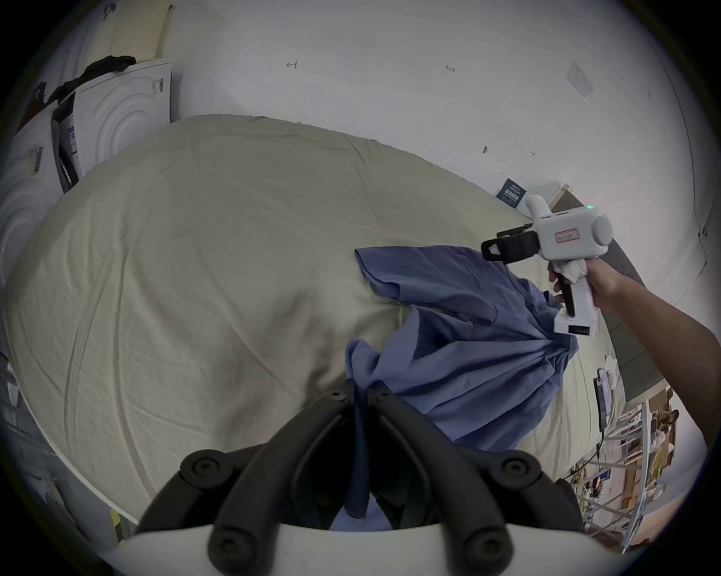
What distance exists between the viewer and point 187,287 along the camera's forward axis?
0.176 metres

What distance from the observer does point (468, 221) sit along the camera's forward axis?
1.622ft

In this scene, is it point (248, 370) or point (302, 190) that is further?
point (302, 190)

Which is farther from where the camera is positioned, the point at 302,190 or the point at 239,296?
the point at 302,190

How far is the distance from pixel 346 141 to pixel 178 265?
688mm

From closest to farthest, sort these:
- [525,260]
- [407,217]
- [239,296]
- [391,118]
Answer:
[239,296] < [407,217] < [525,260] < [391,118]

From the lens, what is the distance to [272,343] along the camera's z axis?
179 millimetres

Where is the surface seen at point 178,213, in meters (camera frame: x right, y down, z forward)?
(-0.264, -0.110, 0.223)

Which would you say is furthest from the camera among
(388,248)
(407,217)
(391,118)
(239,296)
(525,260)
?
(391,118)

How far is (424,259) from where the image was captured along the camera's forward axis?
0.304 metres

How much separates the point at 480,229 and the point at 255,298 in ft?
1.777

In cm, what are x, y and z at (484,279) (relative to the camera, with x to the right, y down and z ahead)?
(20.7, -1.5, 32.0)

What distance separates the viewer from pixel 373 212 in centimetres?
35.7

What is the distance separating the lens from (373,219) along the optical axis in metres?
0.343

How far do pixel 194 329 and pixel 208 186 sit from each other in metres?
0.261

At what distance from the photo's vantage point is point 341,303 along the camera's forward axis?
22.6cm

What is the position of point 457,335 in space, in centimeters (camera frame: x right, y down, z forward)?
(11.3, 5.4, 22.8)

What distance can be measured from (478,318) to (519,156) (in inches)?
46.32

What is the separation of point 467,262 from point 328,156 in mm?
425

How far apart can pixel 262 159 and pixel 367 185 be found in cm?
24.0

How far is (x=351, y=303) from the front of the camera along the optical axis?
230 mm

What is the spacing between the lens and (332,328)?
20.6 centimetres

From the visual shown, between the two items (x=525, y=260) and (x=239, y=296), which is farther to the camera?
(x=525, y=260)
